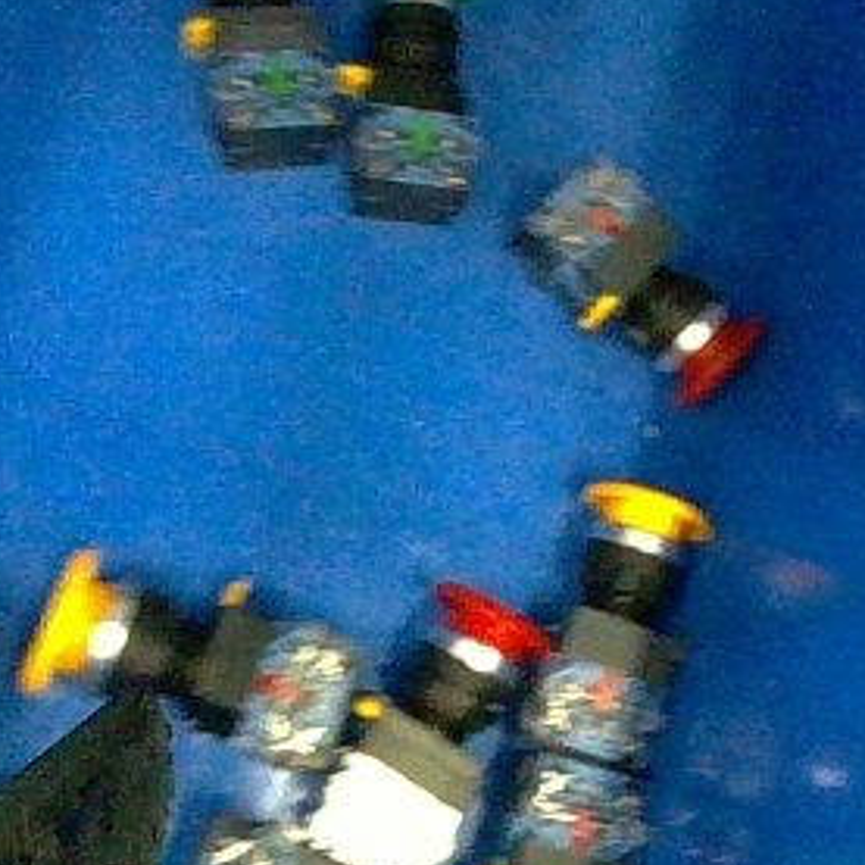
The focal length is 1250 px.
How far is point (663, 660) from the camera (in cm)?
33.8
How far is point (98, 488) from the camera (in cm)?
32.5
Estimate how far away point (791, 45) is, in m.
0.435
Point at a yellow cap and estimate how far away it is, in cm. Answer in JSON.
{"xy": [644, 510], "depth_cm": 35.1}
